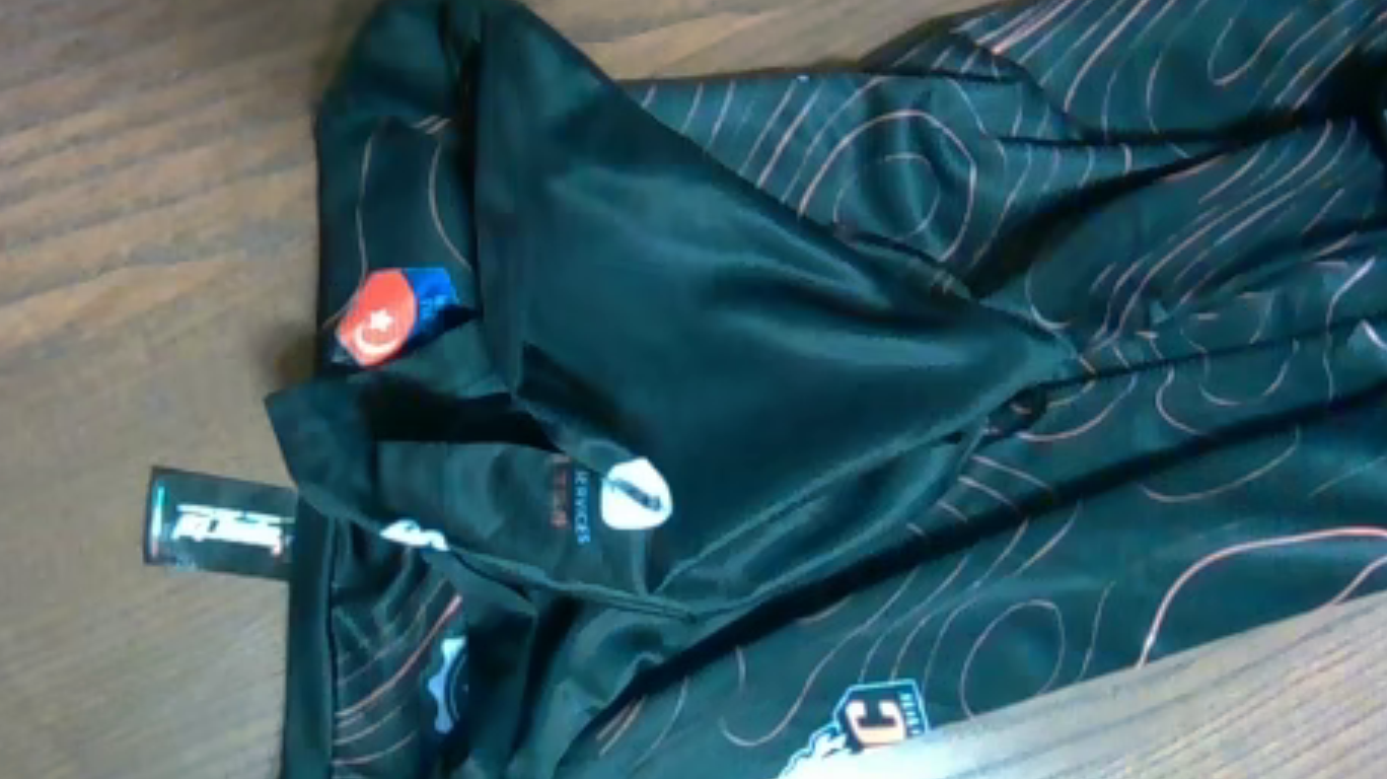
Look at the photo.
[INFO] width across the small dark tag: 29 millimetres
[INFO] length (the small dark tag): 45 millimetres
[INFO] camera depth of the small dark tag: 313 millimetres
